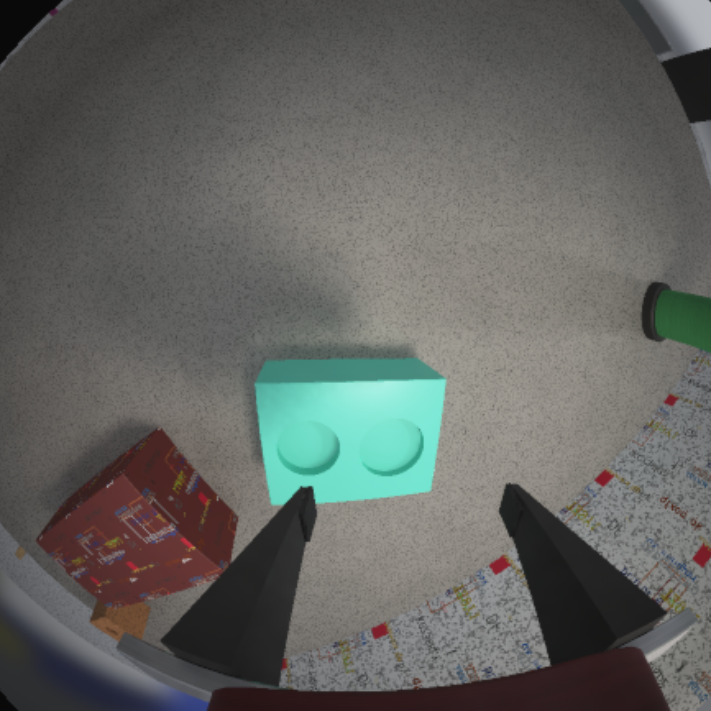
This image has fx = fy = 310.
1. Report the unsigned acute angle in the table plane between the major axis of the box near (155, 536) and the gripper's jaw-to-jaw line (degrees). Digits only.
27
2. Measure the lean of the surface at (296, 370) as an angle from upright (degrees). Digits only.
0
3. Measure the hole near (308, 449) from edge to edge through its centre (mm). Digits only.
43
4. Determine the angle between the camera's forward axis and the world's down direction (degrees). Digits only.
16
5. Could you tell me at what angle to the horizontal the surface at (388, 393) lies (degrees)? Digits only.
0
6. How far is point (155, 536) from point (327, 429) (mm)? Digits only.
168
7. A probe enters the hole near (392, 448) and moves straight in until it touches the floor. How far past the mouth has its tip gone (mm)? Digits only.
7
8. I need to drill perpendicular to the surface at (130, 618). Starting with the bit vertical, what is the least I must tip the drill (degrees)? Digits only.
90
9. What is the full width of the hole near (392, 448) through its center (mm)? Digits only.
48
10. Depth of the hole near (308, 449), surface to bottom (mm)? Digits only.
10
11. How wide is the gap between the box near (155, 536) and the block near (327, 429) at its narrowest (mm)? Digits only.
73
